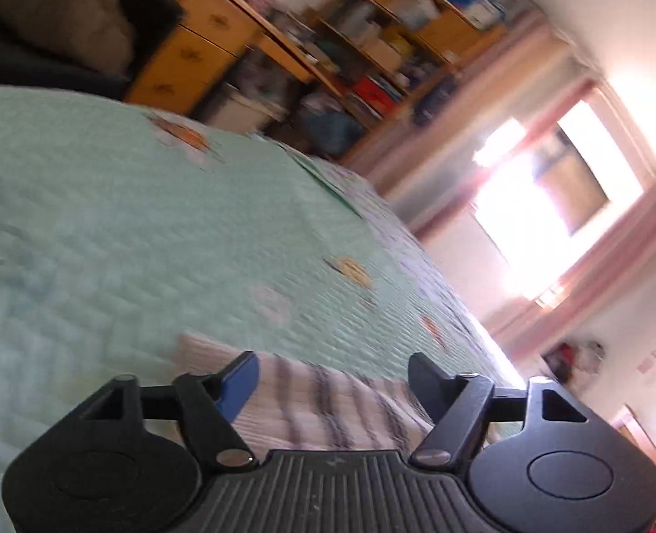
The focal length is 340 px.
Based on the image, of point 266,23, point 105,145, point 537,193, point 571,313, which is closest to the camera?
point 105,145

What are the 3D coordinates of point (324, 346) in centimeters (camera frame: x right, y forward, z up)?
(-0.3, 32.2, -7.7)

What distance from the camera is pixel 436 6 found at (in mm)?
1661

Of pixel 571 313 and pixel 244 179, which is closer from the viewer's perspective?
pixel 244 179

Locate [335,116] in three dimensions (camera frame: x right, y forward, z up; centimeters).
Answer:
(4.5, 200.2, 95.2)

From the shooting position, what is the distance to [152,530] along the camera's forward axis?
36 millimetres

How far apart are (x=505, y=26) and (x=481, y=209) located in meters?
1.402

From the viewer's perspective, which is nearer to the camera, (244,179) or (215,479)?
(215,479)

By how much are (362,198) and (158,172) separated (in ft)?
2.708

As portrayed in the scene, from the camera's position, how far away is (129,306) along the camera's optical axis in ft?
0.582

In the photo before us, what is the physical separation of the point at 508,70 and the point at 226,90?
6.227 ft

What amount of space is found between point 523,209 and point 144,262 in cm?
271.1

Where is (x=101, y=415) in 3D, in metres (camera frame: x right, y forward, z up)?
(-0.062, 0.070, -0.039)

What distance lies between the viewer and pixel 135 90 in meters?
0.881

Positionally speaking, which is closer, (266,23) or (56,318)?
(56,318)

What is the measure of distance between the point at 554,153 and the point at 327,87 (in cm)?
222.8

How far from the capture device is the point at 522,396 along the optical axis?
0.084 m

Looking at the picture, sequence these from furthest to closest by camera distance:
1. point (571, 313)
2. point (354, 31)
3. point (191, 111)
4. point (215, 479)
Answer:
point (571, 313) > point (354, 31) > point (191, 111) > point (215, 479)

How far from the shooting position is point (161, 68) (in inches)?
34.95

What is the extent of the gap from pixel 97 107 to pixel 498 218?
2.612m

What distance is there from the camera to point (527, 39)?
175.4 cm

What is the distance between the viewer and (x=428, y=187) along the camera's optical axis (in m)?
2.225

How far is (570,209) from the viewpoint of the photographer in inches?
101.68
